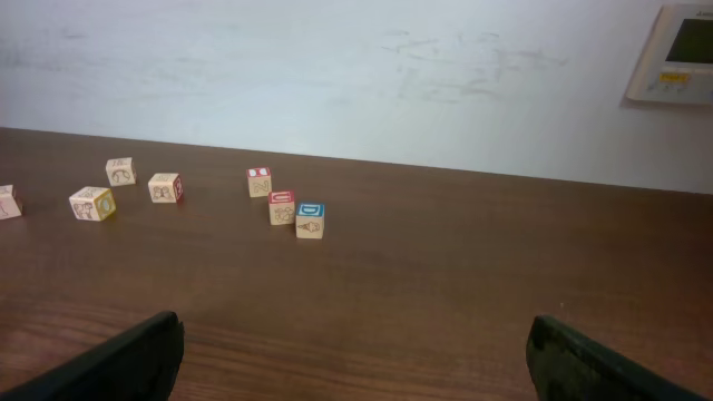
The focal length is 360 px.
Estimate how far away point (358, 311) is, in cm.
33.2
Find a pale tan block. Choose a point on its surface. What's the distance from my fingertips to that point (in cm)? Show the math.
Where the fingertips would meet: pixel (352, 331), depth ~ 9.5 cm
Pale tan block: pixel (93, 204), depth ~ 42.0 cm
Forward = object depth - fingertip depth = 42.0 - 9.5 = 32.5 cm
Right of the fingertips ~ -30.5 cm
Down from the fingertips ~ -2.9 cm
Distance = sqrt(forward**2 + right**2 + down**2) = sqrt(32.5**2 + (-30.5)**2 + (-2.9)**2) = 44.7 cm
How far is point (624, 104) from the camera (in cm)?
54.5
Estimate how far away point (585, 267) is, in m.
0.407
